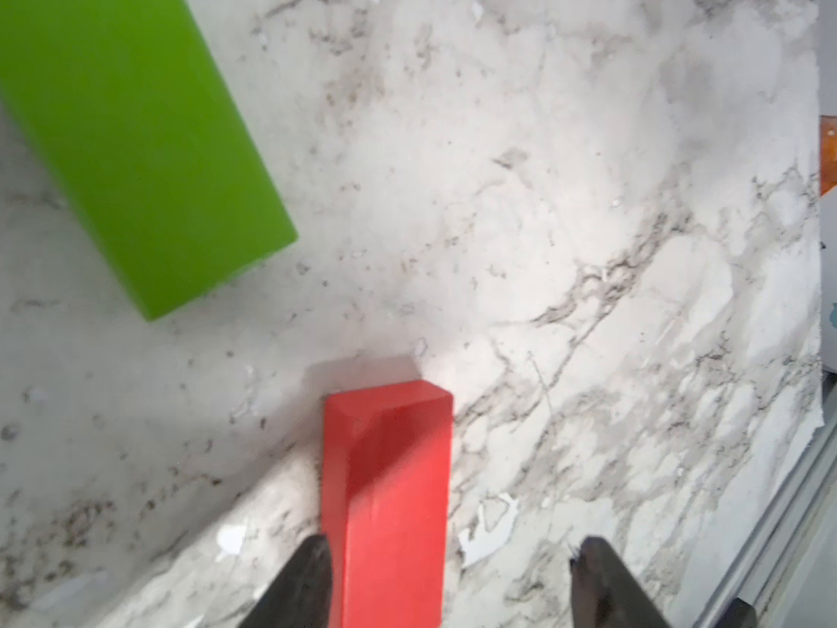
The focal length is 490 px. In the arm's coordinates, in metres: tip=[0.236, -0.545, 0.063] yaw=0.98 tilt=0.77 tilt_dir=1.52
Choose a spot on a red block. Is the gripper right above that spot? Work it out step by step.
Red block: pixel (388, 426)
Going straight down, the gripper lands at: (380, 498)
Error right in the image ~ 0.002 m
Error up in the image ~ 0.016 m
Image right, in the arm's axes = (cos(yaw), sin(yaw)) = (cos(0.98), sin(0.98)) = (0.557, 0.830)
Image up, in the arm's axes = (-sin(yaw), cos(yaw)) = (-0.830, 0.557)
Move = error right * image right + error up * image up = 0.002 * (0.557, 0.830) + 0.016 * (-0.830, 0.557) = (-0.012, 0.011) m
Target = tip + move = (0.236, -0.545) + (-0.012, 0.011) = (0.224, -0.534) m
Distance to move = sqrt((-0.012)**2 + 0.011**2) = 0.016 m
Lined up (within 0.02 m)? 0.016 < 0.02, so yes
